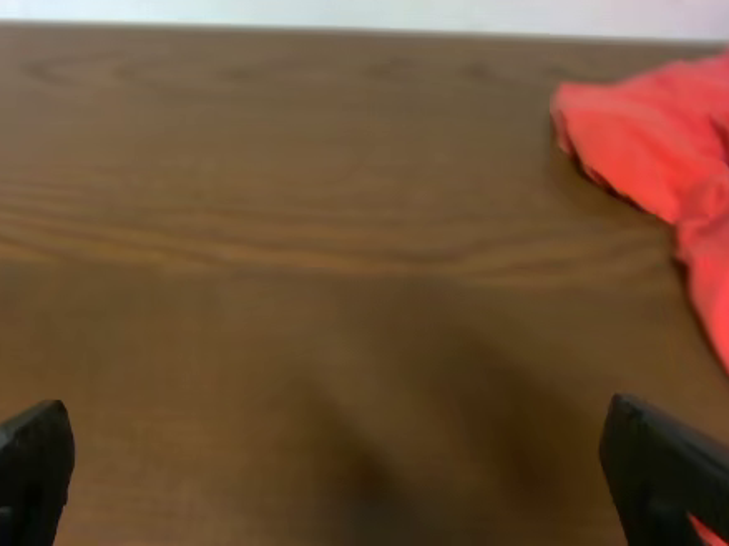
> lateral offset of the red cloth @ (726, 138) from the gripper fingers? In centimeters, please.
right by 29.5
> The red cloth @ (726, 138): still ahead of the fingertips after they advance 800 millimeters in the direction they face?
No.
